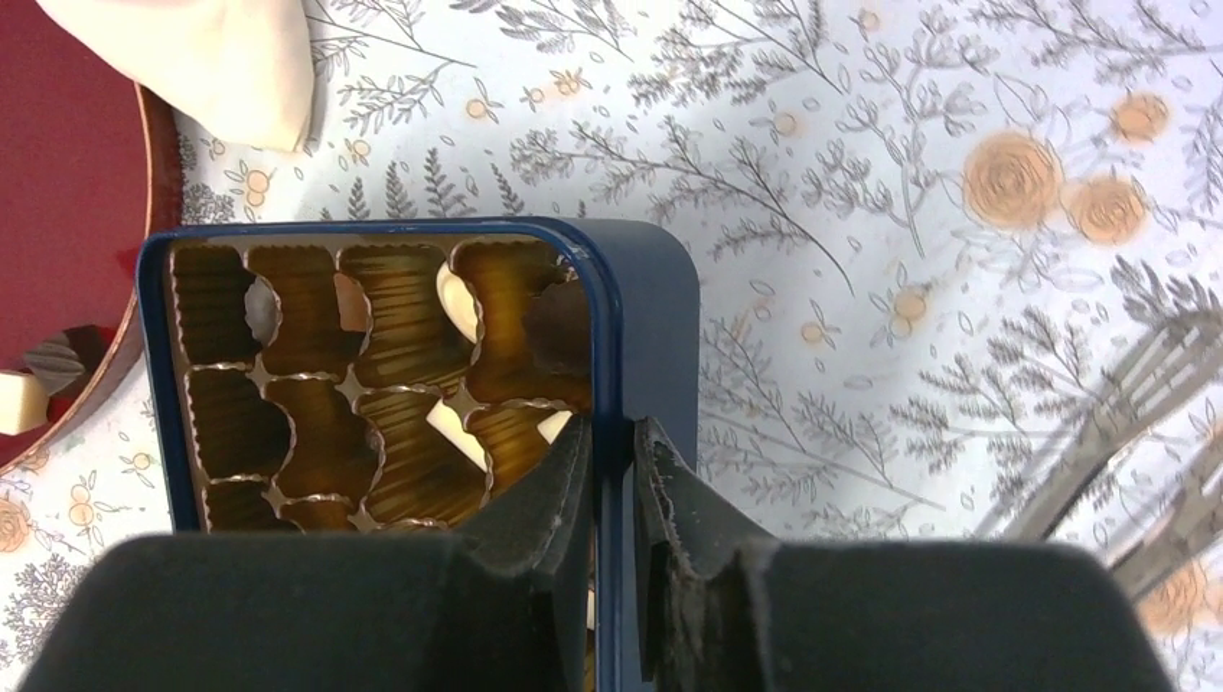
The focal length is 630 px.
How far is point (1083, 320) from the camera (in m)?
0.26
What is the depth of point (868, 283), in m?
0.26
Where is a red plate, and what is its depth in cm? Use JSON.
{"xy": [91, 183], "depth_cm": 28.6}
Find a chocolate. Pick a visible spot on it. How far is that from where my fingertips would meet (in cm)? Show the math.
Where the fingertips would meet: pixel (614, 430), depth ≈ 14.9 cm
Chocolate: pixel (65, 359), depth ≈ 27.7 cm
Forward = object depth − fingertip depth = 27.7 − 14.9 = 12.8 cm
Right of the fingertips ≈ -24.7 cm
Down from the fingertips ≈ -1.5 cm
Distance = √(forward² + right² + down²) = √(12.8² + (-24.7)² + (-1.5)²) = 27.9 cm
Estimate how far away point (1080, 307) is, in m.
0.26
